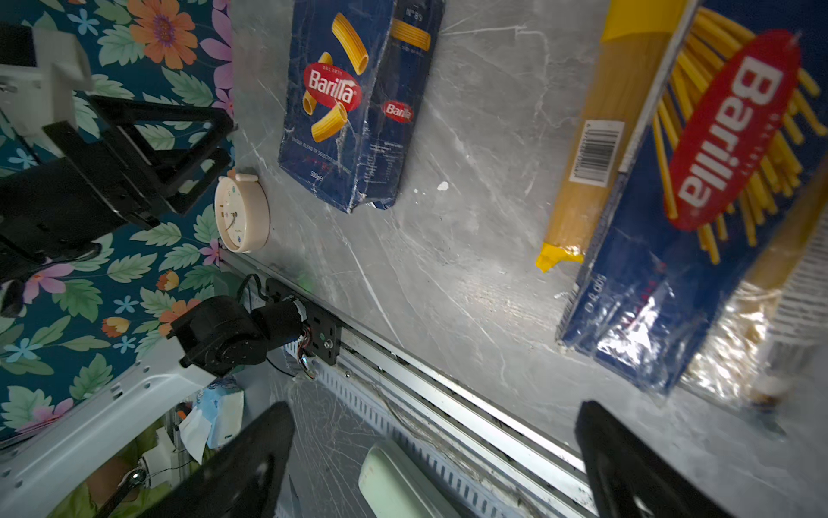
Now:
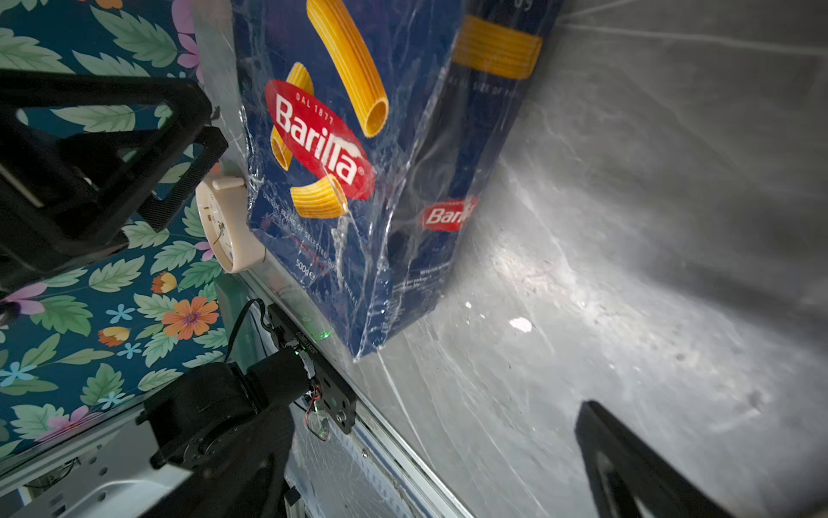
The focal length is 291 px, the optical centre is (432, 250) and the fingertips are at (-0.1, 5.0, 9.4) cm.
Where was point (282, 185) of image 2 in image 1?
[306, 127]
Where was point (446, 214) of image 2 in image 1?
[395, 109]
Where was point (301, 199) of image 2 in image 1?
[318, 129]
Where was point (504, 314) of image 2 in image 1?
[434, 185]
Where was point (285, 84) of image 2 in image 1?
[317, 63]
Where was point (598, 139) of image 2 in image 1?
[460, 76]
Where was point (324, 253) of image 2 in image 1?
[330, 157]
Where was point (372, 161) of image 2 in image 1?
[360, 85]
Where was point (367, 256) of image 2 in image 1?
[357, 136]
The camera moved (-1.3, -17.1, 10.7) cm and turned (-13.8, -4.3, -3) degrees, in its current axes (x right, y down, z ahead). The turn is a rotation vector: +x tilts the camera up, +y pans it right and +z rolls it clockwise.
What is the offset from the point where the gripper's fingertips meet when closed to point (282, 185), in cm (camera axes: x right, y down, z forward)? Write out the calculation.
Match in image 1: (306, 127)
Lens distortion: small
Corrected for the turn = (306, 127) rotated by (13.8, 4.3, 3) degrees = (324, 32)
Parallax in y = 32 - 185 = -153 px
Pixels from centre = 32 - 250 = -218 px
Depth = (focal length × move down - pixels from centre × move ahead) / parallax = (291 × (-17.1) - (-218) × 10.7) / (-153) = (-4976.1 - (-2332.6)) / (-153) = -2643.5 / (-153) = 17.3 cm
Right of the camera ≈ -9.0 cm
Down from the camera ≈ -3.6 cm
Offset = (right, down, depth) - fingertips = (-9.0, -3.6, 17.3) - (-0.1, 5.0, 9.4) = (-8.9, -8.6, 7.9) cm
Is that point where the fingertips would close? no
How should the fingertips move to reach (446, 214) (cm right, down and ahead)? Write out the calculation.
Match in image 1: (395, 109)
Lens distortion: small, but non-square pixels can throw off triangulation
Depth ≈ 12.8 cm
Right of the camera = (x - centre x) × depth / focal length = (446 - 432) × 12.8 / 291 = 0.6 cm
Down from the camera = (y - centre y) × depth / focal length = (214 - 250) × 12.8 / 291 = -1.6 cm
Offset = (right, down, depth) - fingertips = (0.6, -1.6, 12.8) - (-0.1, 5.0, 9.4) = (0.7, -6.6, 3.4) cm
Is that point where the fingertips would close? no
